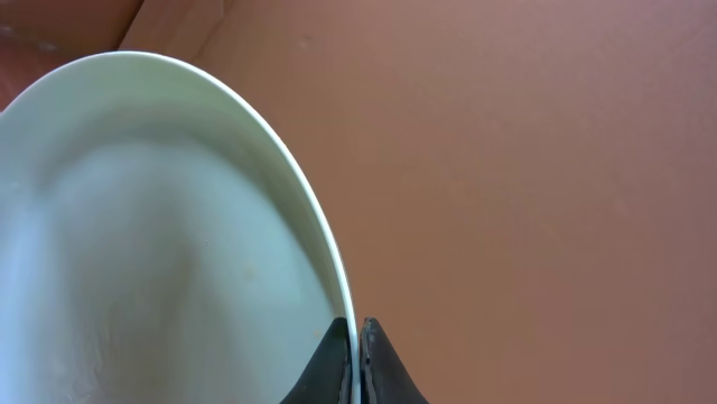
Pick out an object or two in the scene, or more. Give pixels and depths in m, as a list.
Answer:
- plate (168, 225): 0.133 m

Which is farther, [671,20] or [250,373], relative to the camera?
[671,20]

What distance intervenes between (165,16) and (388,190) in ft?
1.41

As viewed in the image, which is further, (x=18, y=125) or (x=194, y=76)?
(x=18, y=125)

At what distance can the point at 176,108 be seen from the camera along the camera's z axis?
0.12m

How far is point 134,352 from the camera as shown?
142mm

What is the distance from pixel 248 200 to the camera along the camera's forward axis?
0.387ft

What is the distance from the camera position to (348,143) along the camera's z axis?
48.9 cm

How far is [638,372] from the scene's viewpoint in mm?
338

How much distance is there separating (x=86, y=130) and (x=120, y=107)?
20mm

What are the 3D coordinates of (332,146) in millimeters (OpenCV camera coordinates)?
(-32, -74, 502)

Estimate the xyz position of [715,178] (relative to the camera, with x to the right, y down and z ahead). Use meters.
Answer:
(0.314, -0.019, 0.315)

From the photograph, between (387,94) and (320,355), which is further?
(387,94)

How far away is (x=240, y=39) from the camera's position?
1.928ft

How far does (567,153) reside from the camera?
368mm

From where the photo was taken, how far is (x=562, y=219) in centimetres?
36.9

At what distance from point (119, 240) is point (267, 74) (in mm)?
469

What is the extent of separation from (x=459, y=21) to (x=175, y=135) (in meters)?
0.40
